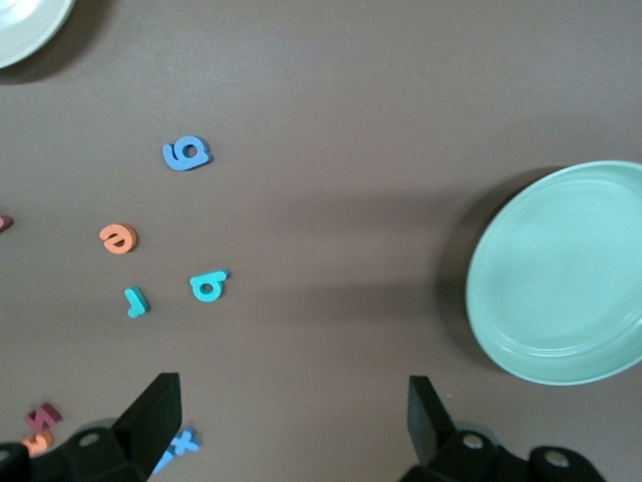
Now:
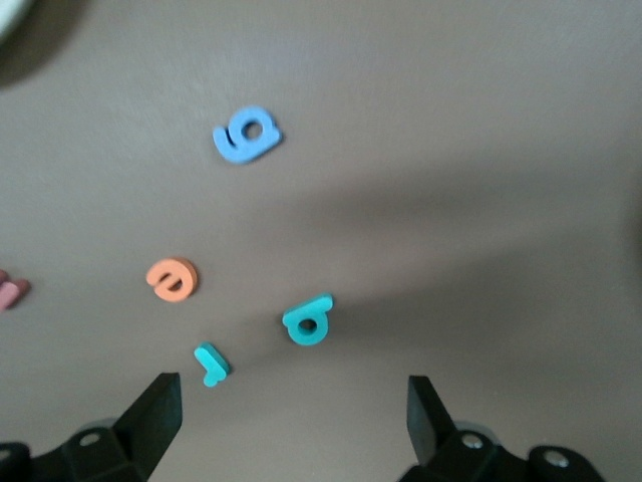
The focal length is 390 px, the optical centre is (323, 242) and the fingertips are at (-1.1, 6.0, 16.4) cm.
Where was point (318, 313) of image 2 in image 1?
[215, 281]
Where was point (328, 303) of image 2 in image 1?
[223, 276]
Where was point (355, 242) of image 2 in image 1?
[248, 239]
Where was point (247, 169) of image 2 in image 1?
[182, 175]
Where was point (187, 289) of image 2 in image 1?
[127, 247]
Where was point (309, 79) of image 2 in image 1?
[236, 125]
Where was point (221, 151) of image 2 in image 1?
[166, 159]
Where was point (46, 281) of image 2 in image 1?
[25, 220]
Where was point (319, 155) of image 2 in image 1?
[234, 176]
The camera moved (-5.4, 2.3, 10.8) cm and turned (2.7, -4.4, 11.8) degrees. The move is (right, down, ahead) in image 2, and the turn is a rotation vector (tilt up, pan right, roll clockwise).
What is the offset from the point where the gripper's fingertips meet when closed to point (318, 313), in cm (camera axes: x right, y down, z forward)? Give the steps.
Match in image 1: (215, 281)
Lens distortion: small
Without the rotation = (215, 281) rotated by (-2.7, 4.4, -11.8) degrees = (258, 317)
Disparity in x = 258 - 318 = -60 px
Pixels from centre = 258 - 323 = -65 px
Depth = (focal length * move right - pixels from centre * move ahead) / disparity = (390 * (-5.4) - (-65) * 10.8) / (-60) = (-2106 - (-702)) / (-60) = -1404 / (-60) = 23.4 cm
Right of the camera = (x - centre x) * depth / focal length = (318 - 323) * 23.4 / 390 = -0.3 cm
Down from the camera = (y - centre y) * depth / focal length = (313 - 242) * 23.4 / 390 = 4.3 cm
From the fingertips = (right, down, depth) - fingertips = (-0.3, 4.3, 23.4) - (-1.1, 6.0, 16.4) = (0.8, -1.7, 7.0) cm
If I closed now, would that point be between the fingertips? no
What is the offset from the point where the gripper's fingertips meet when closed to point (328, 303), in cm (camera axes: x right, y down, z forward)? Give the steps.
Match in image 1: (223, 276)
Lens distortion: small
Without the rotation = (223, 276) rotated by (-2.7, 4.4, -11.8) degrees = (264, 310)
Disparity in x = 264 - 328 = -64 px
Pixels from centre = 264 - 323 = -59 px
Depth = (focal length * move right - pixels from centre * move ahead) / disparity = (390 * (-5.4) - (-59) * 10.8) / (-64) = (-2106 - (-637.2)) / (-64) = -1468.8 / (-64) = 22.9 cm
Right of the camera = (x - centre x) * depth / focal length = (328 - 323) * 22.9 / 390 = 0.3 cm
Down from the camera = (y - centre y) * depth / focal length = (303 - 242) * 22.9 / 390 = 3.6 cm
From the fingertips = (right, down, depth) - fingertips = (0.3, 3.6, 22.9) - (-1.1, 6.0, 16.4) = (1.4, -2.4, 6.5) cm
If I closed now, would that point be between the fingertips? no
